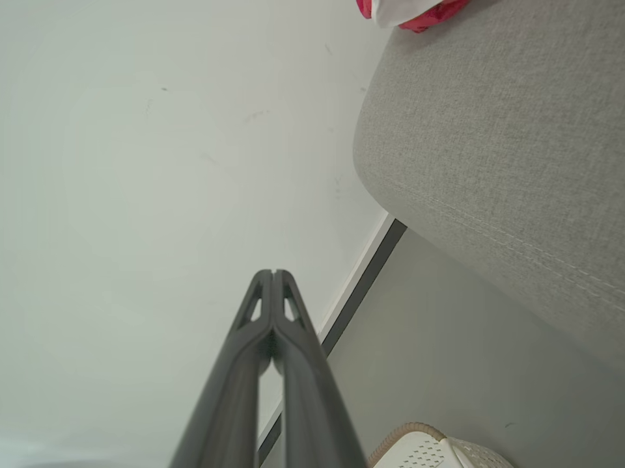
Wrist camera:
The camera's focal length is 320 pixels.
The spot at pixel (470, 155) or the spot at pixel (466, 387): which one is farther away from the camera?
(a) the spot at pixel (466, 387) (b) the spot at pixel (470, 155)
a

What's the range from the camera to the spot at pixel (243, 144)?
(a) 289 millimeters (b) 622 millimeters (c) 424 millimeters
b

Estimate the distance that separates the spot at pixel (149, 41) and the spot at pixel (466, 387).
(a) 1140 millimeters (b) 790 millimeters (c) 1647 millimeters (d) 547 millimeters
b

